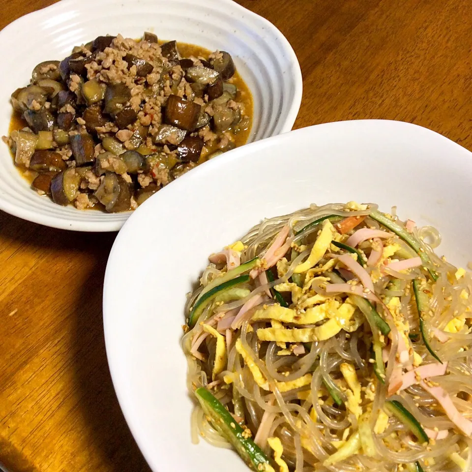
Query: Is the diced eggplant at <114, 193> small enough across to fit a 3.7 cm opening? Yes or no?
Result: yes
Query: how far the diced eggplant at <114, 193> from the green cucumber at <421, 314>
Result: The diced eggplant at <114, 193> and the green cucumber at <421, 314> are 19.9 cm apart.
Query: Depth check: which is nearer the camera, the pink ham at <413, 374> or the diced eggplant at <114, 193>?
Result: Comparing the pink ham at <413, 374> and the diced eggplant at <114, 193>, the smaller distance from the camera belongs to the pink ham.
